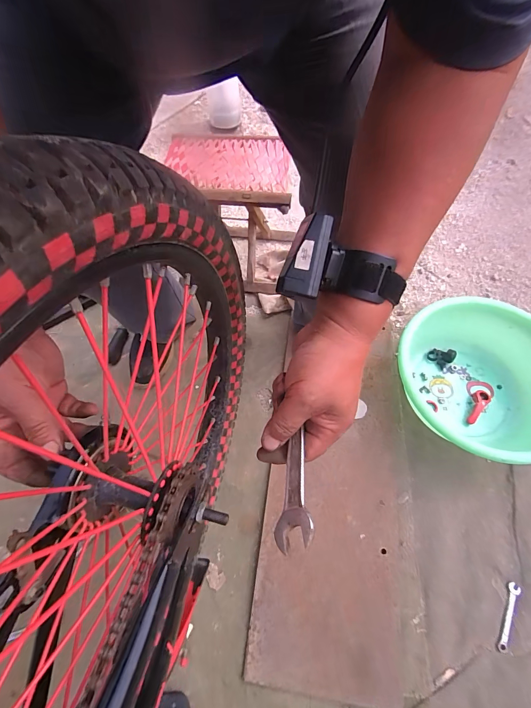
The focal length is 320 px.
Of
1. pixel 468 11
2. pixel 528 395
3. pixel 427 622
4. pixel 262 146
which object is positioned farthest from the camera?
pixel 262 146

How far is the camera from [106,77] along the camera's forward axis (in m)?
0.334

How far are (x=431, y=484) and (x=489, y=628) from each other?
22.7cm

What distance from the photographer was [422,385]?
74.5cm

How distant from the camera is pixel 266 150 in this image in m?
0.751

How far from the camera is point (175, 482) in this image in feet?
0.821

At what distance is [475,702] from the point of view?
1.605 ft

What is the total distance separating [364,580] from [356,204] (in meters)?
0.616

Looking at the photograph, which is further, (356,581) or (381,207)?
(356,581)

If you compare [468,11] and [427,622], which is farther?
[427,622]

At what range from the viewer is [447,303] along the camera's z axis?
2.444ft

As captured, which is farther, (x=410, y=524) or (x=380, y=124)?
(x=410, y=524)

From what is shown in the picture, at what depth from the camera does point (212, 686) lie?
1.692 feet

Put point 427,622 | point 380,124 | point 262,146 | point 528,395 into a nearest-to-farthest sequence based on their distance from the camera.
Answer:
point 380,124 < point 427,622 < point 528,395 < point 262,146

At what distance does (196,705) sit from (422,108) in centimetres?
81.4

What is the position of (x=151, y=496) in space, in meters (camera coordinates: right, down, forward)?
(-0.087, 0.108, 0.243)

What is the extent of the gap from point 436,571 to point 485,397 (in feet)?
1.216

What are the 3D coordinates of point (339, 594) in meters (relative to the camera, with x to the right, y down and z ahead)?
(0.131, 0.425, 0.561)

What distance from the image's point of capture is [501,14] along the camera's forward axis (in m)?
0.179

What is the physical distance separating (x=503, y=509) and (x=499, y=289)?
0.588 m

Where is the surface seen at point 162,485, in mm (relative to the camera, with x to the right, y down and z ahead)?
(-82, 105, 252)

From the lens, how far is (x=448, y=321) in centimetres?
75.4

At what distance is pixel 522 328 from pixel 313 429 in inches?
26.37
